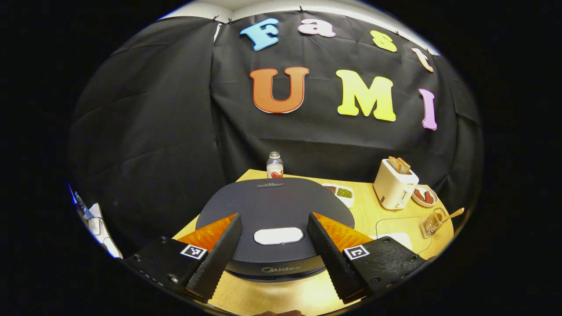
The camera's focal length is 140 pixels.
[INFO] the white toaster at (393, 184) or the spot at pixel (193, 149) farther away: The spot at pixel (193, 149)
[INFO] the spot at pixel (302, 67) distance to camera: 21.4 inches
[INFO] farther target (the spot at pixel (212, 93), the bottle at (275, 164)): The spot at pixel (212, 93)
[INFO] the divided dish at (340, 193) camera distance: 20.0 inches
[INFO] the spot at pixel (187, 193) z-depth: 25.8 inches
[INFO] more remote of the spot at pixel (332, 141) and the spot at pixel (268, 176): The spot at pixel (332, 141)
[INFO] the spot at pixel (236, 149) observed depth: 31.8 inches
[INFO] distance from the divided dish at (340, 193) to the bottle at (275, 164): 11.4 inches
